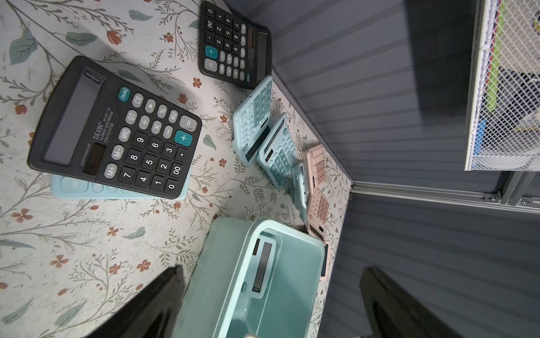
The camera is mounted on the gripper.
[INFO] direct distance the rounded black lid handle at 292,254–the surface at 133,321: can't see any rounded black lid handle
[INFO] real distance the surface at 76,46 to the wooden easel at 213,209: no wooden easel visible
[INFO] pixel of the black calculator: 117,131
